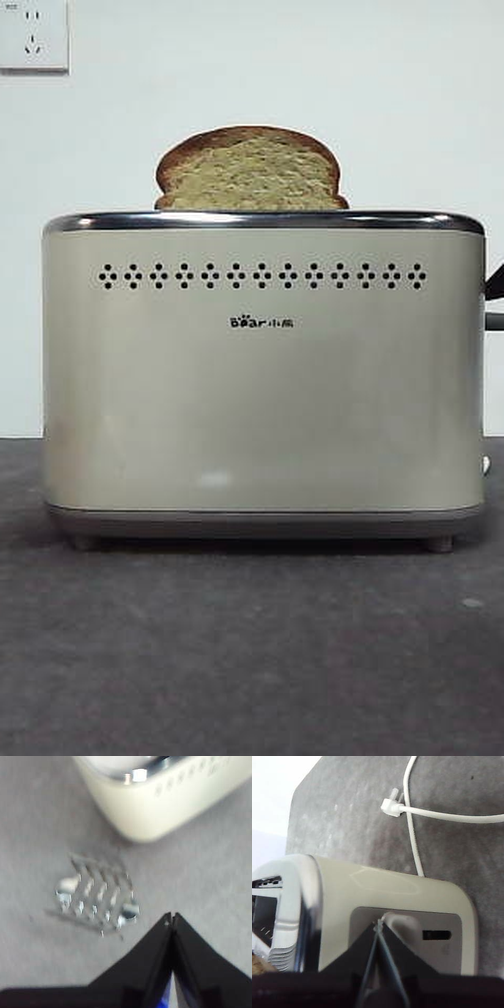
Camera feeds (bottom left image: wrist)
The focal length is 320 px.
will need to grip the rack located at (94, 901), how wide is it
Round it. 12 centimeters
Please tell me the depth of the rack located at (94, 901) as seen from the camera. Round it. 44 centimeters
